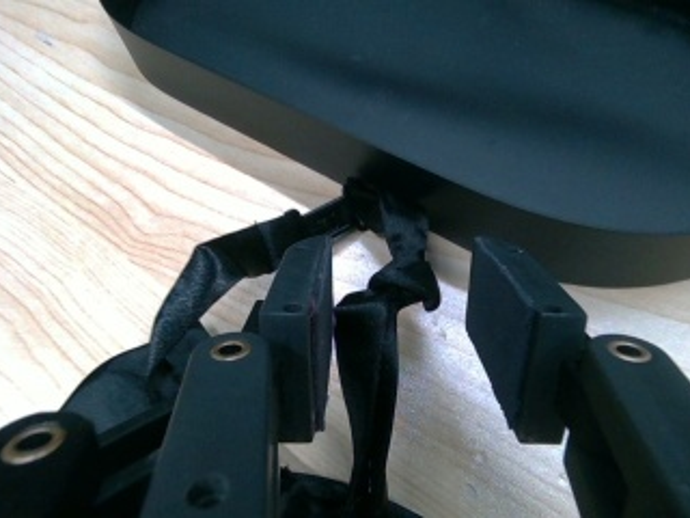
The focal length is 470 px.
What's the depth of pixel x=315, y=411 in this frame, in millimetres? A rough figure will do. Leave out the unit.
=> 77
Tell me the distance from the camera to pixel x=11, y=294. Answer in millimetres. A rough figure will do. Leave out the unit.
=> 159
Depth of pixel x=343, y=253 from the viewer, in millimetres? A rough figure will do. Leave out the unit.
=> 154
What's the camera depth reading for pixel x=380, y=324, in millimetres? A rough figure will do. Leave out the unit.
=> 86
Which of pixel x=108, y=219 and pixel x=619, y=355 is at the front, depth-wise?
=> pixel x=619, y=355
Let me check the distance from pixel x=619, y=355 to pixel x=11, y=294. Answer in millimetres. A rough figure will do. Leave out the unit.
=> 176
Depth to pixel x=335, y=236, please. Answer in millimetres. A rough figure will do. Leave out the unit.
=> 154
